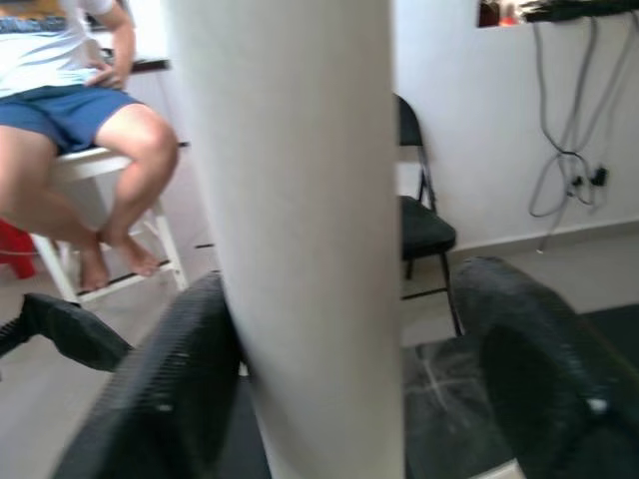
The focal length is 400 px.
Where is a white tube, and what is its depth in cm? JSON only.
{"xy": [285, 94], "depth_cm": 5.9}
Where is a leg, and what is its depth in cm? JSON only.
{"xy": [136, 134], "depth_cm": 94.7}
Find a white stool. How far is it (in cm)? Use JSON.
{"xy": [96, 162], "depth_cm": 96.0}
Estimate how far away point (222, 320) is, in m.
0.08
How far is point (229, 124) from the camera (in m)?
0.06
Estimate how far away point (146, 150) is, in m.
0.96
